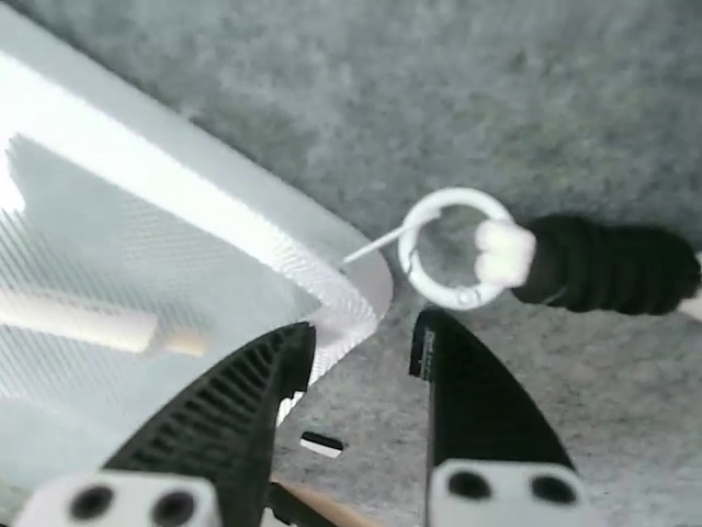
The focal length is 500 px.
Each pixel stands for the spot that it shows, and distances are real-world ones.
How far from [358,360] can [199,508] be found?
90 mm

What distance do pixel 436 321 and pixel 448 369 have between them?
23 mm

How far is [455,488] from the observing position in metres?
0.076

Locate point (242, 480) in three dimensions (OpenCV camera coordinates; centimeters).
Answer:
(-1.6, 3.6, 8.1)

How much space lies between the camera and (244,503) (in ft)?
0.268

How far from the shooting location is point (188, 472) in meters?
0.078

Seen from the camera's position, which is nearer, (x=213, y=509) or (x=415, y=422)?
(x=213, y=509)

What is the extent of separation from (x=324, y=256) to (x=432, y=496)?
62 millimetres

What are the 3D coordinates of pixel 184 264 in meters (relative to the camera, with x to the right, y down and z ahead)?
(-0.046, 0.002, 0.143)

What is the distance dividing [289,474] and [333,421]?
0.046 metres

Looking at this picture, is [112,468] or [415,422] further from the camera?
[415,422]

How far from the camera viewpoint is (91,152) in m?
0.113

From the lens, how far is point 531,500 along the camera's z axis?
0.074 meters

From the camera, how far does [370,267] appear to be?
0.130 m

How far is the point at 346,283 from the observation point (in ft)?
0.407

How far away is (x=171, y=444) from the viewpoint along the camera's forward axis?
0.082 m

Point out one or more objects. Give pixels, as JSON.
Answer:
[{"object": "black tassel", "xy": [603, 270]}]

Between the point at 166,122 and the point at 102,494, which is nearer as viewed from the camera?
the point at 102,494
